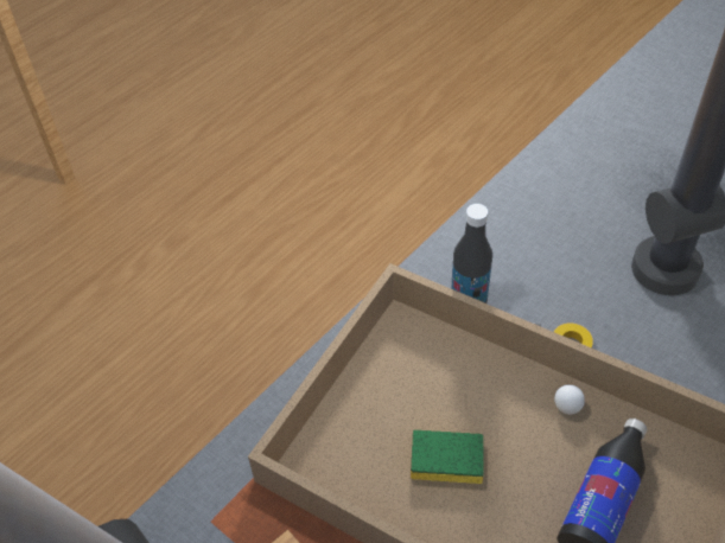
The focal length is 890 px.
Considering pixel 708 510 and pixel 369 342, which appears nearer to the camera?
pixel 708 510

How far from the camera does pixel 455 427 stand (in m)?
1.321

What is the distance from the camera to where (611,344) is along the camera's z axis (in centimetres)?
141.2

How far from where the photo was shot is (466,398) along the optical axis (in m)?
1.352

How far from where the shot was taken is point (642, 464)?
1214 millimetres

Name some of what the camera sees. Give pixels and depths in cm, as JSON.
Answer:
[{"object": "sponge", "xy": [447, 457], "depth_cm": 125.9}, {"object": "bottle", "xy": [605, 497], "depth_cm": 117.1}, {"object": "ball", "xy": [570, 400], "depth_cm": 130.0}]

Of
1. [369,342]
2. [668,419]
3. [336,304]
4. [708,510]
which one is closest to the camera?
[708,510]

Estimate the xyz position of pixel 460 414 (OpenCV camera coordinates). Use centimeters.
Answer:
(14.8, 21.5, 133.5)

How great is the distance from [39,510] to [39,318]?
1716mm

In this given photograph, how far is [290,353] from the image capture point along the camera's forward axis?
2.324 m

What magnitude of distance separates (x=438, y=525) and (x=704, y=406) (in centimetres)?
40.9

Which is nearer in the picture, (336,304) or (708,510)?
(708,510)

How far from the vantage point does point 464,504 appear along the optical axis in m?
1.243

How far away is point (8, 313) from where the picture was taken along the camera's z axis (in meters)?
2.441

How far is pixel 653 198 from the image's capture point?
1387 mm

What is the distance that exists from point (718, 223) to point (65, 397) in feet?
5.347

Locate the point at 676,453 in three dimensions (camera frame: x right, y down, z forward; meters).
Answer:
(0.451, 0.261, 1.283)

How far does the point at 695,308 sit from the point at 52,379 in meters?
1.606
